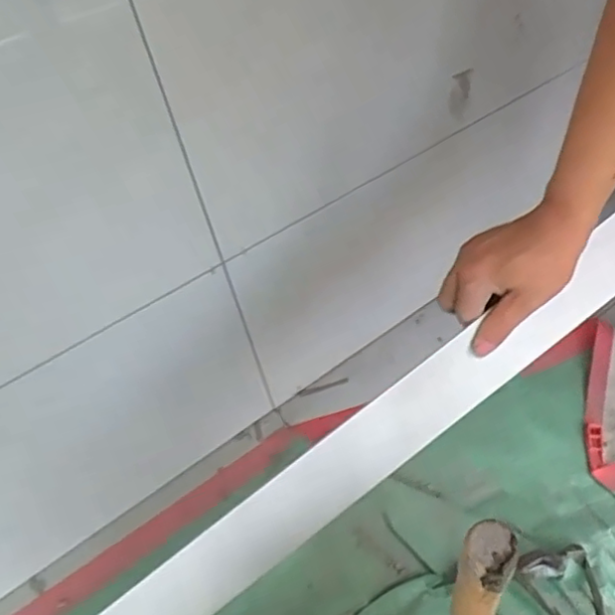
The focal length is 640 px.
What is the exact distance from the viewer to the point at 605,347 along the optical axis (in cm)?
98.2

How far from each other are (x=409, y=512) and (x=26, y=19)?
28.57 inches

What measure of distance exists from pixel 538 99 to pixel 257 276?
21.54 inches

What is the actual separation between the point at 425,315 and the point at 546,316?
0.537 m

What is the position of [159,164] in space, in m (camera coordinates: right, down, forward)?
(-0.164, -0.163, 0.758)

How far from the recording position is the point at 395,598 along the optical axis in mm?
819

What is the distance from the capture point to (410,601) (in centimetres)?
81.0

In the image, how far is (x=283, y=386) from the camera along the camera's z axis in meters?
1.043

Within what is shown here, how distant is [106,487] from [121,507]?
0.125ft

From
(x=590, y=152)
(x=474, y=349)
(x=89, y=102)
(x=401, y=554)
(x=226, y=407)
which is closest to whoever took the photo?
(x=590, y=152)

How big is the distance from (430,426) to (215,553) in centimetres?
22.6

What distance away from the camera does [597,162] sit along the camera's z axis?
1.616 feet

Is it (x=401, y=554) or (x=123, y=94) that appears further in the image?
(x=401, y=554)

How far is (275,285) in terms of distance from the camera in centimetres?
87.9

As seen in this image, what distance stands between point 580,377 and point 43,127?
0.806m

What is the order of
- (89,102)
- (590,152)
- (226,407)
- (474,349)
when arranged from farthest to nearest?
(226,407)
(89,102)
(474,349)
(590,152)

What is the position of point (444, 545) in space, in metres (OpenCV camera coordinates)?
(0.186, 0.322, 0.850)

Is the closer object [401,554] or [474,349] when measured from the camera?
[474,349]

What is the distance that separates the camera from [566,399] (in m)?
0.958

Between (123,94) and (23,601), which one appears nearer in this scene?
(123,94)

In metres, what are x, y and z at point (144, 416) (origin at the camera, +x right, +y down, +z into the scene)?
(-0.226, 0.155, 0.953)

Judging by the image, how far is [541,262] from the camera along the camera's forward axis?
52.4 cm

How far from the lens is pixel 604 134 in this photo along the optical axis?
0.483 meters
